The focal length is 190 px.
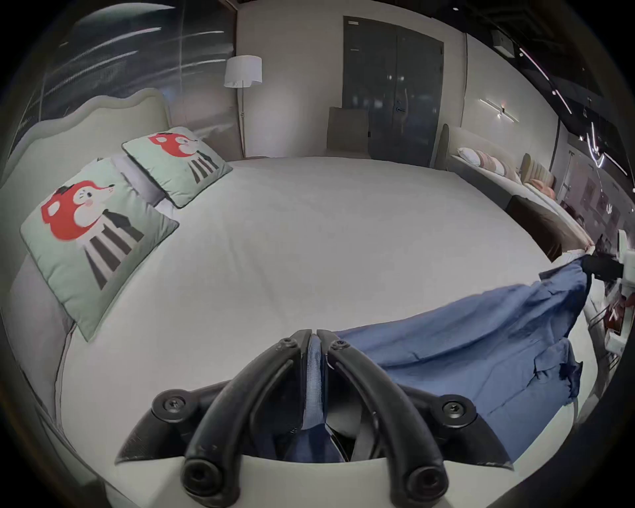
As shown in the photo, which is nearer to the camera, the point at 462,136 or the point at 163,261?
the point at 163,261

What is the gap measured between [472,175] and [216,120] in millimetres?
2987

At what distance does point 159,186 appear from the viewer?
0.51 m

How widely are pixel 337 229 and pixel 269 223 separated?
0.566 ft

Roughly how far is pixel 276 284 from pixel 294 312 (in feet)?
0.21

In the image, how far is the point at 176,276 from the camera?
1.044ft

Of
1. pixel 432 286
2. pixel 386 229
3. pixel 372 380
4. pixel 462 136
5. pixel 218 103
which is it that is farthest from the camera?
pixel 462 136

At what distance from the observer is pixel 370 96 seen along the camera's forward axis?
1.82 m

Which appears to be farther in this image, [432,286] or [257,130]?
[257,130]

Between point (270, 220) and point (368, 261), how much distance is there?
0.878 feet

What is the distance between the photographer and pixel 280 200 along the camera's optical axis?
557 millimetres

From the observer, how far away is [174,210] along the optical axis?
1.783ft

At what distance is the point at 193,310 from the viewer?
266 mm

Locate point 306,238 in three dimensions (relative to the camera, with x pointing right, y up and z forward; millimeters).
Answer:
(-26, 32, 412)

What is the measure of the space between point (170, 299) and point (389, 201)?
0.64 m

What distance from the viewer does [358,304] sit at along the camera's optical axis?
0.941 feet

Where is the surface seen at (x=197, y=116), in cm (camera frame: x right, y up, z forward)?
(-107.4, 122.1, 114.5)

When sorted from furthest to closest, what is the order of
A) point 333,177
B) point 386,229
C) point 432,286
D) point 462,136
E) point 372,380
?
point 462,136, point 333,177, point 386,229, point 432,286, point 372,380

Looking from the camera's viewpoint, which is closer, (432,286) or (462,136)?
(432,286)

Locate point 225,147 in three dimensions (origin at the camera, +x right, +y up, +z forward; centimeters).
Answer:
(-105.1, 120.0, 174.2)

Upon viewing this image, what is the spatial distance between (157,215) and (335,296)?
1.702ft

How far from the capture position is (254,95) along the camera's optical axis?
1.72m

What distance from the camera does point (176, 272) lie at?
0.33m
